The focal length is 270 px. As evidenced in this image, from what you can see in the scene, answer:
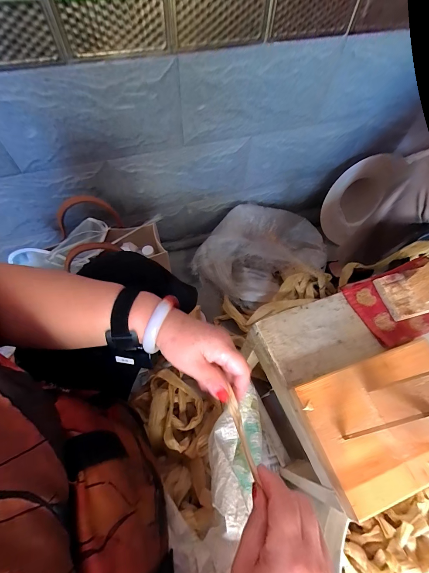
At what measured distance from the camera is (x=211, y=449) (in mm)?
401

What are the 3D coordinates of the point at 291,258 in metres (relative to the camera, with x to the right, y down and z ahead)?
(0.265, -0.097, 0.930)

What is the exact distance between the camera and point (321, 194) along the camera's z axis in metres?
1.064

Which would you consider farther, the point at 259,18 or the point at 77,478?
the point at 259,18

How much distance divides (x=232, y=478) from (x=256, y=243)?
2.061 feet

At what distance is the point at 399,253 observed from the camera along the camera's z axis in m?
0.615

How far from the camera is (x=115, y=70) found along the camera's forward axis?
1.760 ft

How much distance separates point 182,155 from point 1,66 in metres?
0.393

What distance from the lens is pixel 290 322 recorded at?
0.409 meters

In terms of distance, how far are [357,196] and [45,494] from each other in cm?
113.1

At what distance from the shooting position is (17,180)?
2.139ft

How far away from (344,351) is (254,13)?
27.78 inches

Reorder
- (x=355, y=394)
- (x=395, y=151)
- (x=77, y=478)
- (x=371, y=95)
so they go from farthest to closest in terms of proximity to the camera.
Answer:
(x=395, y=151), (x=371, y=95), (x=355, y=394), (x=77, y=478)

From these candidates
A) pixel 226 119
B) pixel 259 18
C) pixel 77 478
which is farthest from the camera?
pixel 226 119

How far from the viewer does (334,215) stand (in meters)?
1.043

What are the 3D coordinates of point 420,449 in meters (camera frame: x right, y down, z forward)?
(0.238, 0.188, 0.310)

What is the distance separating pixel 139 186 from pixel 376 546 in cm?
88.9

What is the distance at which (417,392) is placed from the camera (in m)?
0.268

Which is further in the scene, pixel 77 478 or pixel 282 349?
pixel 282 349

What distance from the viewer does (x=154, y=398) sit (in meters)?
0.497

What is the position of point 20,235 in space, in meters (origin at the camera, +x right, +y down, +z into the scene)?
(-0.564, -0.148, 0.781)

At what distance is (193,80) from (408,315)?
0.647m

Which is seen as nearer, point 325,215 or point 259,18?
point 259,18
